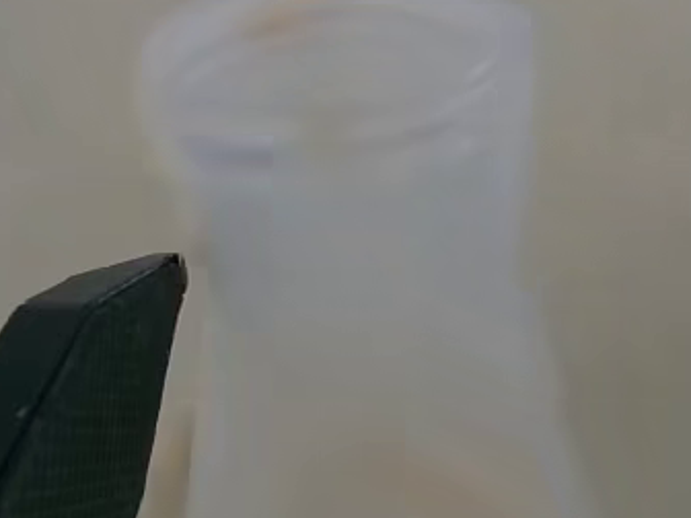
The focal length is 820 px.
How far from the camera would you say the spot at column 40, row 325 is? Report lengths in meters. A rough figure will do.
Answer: Around 0.07 metres
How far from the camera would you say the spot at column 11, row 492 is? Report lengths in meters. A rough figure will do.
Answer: Around 0.06 metres
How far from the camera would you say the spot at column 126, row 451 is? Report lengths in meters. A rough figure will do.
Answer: Around 0.08 metres
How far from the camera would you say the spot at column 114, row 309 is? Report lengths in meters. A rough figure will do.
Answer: Around 0.08 metres
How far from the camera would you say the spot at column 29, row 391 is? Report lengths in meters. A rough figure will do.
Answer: Around 0.06 metres
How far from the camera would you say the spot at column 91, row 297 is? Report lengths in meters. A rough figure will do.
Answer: Around 0.08 metres
